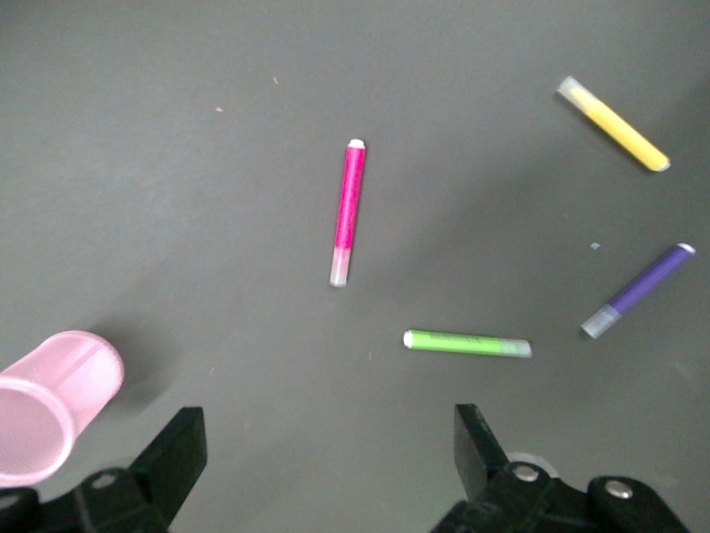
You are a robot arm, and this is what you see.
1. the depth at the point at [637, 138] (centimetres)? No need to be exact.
40
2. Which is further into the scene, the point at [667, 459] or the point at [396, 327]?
point at [667, 459]
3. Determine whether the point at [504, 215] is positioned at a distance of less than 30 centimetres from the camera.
No.
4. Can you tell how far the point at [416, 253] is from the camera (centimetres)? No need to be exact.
42
